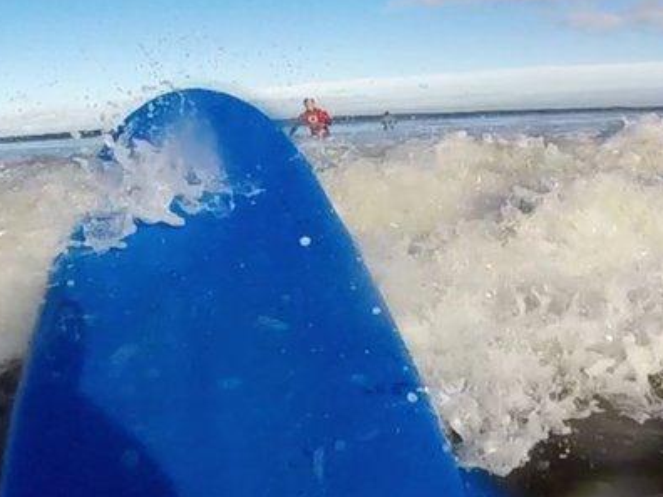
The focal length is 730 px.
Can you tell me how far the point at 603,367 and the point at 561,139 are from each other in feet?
32.6

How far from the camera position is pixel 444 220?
29.6ft

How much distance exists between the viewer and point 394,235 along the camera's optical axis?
8.54 meters

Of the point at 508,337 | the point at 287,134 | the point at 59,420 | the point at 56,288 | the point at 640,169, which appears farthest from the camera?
the point at 640,169

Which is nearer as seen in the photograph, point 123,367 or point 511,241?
point 123,367

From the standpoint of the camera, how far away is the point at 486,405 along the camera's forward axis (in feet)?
16.0

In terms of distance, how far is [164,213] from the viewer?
385 cm

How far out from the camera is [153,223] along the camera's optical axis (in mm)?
3814

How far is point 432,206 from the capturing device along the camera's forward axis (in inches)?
372

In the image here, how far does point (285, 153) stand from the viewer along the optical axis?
4176mm

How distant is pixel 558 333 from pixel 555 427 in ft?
4.09

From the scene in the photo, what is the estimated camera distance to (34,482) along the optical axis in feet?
9.06

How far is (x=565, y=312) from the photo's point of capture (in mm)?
6137

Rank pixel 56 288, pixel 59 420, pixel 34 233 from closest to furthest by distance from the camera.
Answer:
pixel 59 420
pixel 56 288
pixel 34 233

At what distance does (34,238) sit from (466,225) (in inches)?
176

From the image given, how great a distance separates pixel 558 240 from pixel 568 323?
2.11m

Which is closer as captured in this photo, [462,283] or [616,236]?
[462,283]

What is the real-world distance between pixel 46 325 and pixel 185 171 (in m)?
1.16

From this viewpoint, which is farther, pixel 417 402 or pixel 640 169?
pixel 640 169

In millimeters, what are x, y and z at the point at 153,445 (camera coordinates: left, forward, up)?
(741, 2909, -816)

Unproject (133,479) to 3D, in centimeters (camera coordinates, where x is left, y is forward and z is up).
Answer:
(80, 280, -92)

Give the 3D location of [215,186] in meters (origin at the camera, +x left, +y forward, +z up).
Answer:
(0.65, 3.97, 0.34)

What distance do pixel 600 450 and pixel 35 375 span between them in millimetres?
3124
